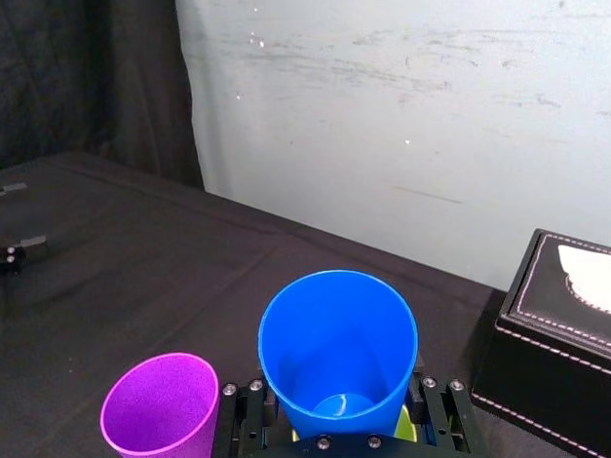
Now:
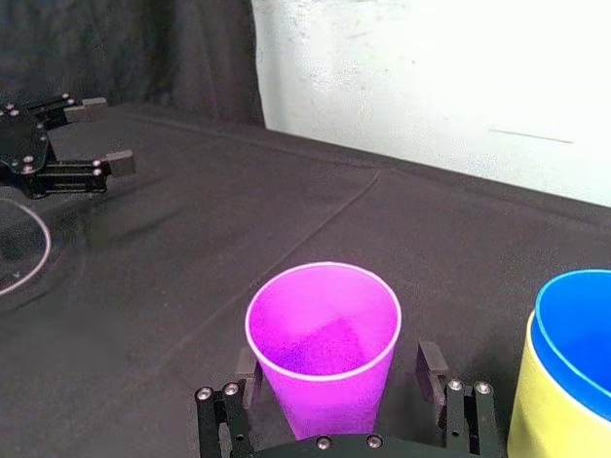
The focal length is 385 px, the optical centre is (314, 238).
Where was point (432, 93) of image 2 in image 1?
[348, 152]
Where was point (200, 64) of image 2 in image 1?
[140, 116]
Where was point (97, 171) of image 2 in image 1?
[11, 258]
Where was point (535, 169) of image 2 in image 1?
[435, 222]
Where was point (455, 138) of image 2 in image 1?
[370, 192]
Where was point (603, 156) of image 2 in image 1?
[485, 215]
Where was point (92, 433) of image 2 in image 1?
out of view
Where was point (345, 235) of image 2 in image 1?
[238, 301]
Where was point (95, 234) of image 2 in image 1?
[16, 299]
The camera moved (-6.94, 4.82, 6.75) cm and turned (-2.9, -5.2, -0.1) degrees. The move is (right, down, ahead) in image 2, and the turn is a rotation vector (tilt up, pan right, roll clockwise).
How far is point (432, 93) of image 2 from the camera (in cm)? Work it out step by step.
In image 1: (348, 152)
Lens distortion: small
Without the rotation = (348, 152) rotated by (2.9, 5.2, 0.1) degrees = (384, 130)
Disparity in x = 384 - 432 = -48 px
Pixels from centre = 384 - 314 = 70 px
Depth = (focal length * move right - pixels from centre * move ahead) / disparity = (385 * (-6.94) - 70 * 6.75) / (-48) = (-2671.9 - 472.5) / (-48) = -3144.4 / (-48) = 65.5 cm
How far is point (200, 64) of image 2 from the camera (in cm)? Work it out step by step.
In image 1: (140, 116)
Lens distortion: small
Without the rotation = (140, 116) rotated by (2.9, 5.2, 0.1) degrees = (178, 99)
Disparity in y = 99 - 64 = 35 px
Pixels from centre = 99 - 238 = -139 px
Depth = (focal length * move down - pixels from centre * move ahead) / disparity = (385 * 4.82 - (-139) * 6.75) / 35 = (1855.7 - (-938.25)) / 35 = 2793.95 / 35 = 79.8 cm
